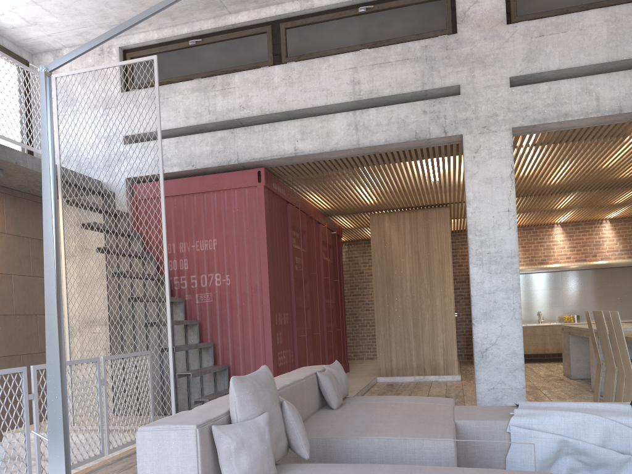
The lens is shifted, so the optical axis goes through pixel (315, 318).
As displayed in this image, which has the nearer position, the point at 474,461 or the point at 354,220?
the point at 474,461

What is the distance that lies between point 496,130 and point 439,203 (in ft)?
13.0

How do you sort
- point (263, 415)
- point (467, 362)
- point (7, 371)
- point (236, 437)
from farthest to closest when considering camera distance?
point (467, 362)
point (7, 371)
point (263, 415)
point (236, 437)

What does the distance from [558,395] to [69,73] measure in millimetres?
7517

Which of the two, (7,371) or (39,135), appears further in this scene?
(39,135)

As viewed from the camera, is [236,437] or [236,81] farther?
[236,81]

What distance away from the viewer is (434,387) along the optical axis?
9108 mm

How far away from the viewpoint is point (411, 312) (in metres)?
10.1

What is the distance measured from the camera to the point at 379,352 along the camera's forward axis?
1027 centimetres

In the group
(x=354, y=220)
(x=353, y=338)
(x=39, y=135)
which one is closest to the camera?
(x=39, y=135)

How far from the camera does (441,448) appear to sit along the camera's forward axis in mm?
3518

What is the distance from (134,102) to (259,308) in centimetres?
321

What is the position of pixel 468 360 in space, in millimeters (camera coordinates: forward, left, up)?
(13711, -3854, -1053)

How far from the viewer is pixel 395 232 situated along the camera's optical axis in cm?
1017

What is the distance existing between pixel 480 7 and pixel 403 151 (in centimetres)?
181

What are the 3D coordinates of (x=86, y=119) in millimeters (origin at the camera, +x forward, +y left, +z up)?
(7308, 3104, 2689)

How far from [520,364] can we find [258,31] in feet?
16.8

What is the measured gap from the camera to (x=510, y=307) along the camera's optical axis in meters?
5.99

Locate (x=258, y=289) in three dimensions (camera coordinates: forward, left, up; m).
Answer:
(6.85, 0.72, 0.36)

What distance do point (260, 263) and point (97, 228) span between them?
1988 millimetres

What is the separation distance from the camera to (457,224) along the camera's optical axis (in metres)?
12.4

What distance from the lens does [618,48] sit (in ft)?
18.7

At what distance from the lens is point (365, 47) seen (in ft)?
21.1
